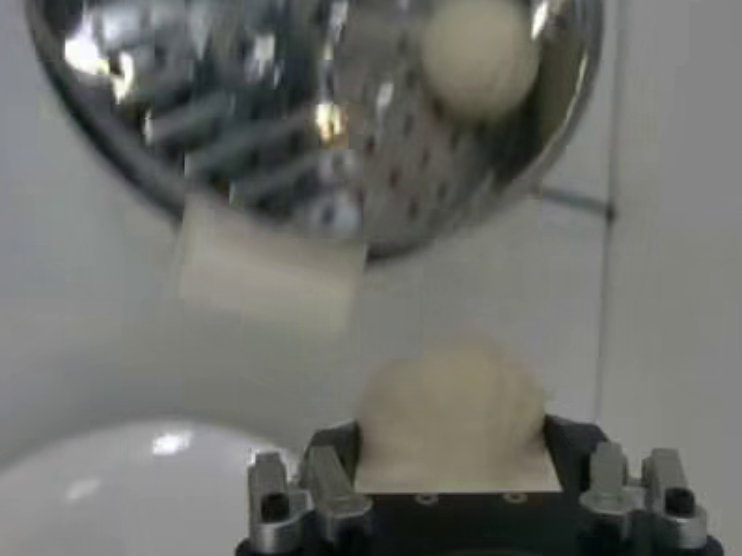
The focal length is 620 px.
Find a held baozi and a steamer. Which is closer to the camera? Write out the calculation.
Held baozi: pixel (452, 413), depth ≈ 22.0 cm
Steamer: pixel (295, 79), depth ≈ 35.2 cm
Depths: 22.0 < 35.2
Closer: held baozi
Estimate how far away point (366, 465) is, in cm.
21.4
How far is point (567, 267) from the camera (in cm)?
58.9
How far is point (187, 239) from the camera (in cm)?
27.6
